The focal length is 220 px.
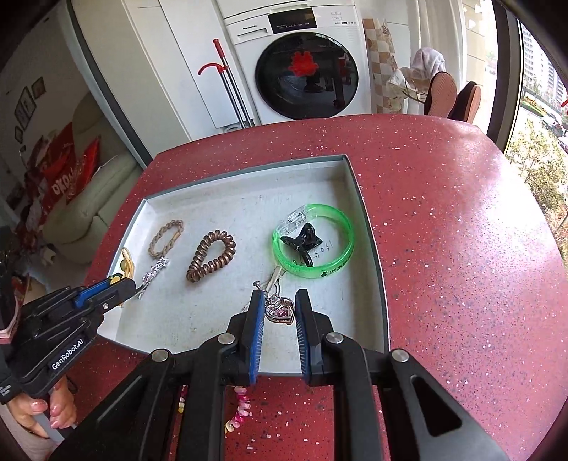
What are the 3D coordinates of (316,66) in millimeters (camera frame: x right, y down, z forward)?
(178, -808, 751)

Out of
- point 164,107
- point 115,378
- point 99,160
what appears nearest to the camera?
point 115,378

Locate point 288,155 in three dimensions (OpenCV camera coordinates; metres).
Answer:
(0.015, -0.129, 0.305)

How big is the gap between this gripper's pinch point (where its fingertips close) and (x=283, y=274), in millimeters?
63

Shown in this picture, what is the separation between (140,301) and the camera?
8.44 inches

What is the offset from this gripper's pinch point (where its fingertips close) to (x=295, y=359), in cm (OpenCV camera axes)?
(1.2, 5.3, 2.0)

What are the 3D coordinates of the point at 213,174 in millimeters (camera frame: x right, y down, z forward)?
(-102, -108, 326)

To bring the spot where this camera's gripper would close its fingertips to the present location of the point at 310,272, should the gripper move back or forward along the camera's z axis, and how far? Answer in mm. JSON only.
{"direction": "forward", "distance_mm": 46}

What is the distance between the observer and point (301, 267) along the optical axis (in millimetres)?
177

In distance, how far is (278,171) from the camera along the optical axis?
0.244 m

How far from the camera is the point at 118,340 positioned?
192mm

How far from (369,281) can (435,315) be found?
0.068m

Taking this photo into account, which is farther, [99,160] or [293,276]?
[99,160]

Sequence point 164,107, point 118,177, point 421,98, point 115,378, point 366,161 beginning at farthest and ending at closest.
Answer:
point 118,177, point 164,107, point 421,98, point 366,161, point 115,378

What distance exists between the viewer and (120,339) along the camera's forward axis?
19.2cm

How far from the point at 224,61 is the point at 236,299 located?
888 millimetres

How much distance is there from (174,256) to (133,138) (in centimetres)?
97.8

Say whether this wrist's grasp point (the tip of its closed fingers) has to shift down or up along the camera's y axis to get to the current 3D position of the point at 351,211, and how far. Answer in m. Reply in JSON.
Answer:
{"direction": "up", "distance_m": 0.066}

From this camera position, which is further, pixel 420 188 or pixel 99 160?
pixel 99 160

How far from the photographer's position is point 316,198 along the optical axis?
0.235 m

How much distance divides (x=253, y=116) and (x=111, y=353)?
1171mm

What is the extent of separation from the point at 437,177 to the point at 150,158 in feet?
3.836

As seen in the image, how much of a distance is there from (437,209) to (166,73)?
1.030 m

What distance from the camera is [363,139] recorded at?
28.8cm

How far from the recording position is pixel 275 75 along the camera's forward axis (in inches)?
32.05

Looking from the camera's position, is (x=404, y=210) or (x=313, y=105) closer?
(x=404, y=210)

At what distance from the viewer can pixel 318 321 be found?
3.46 inches
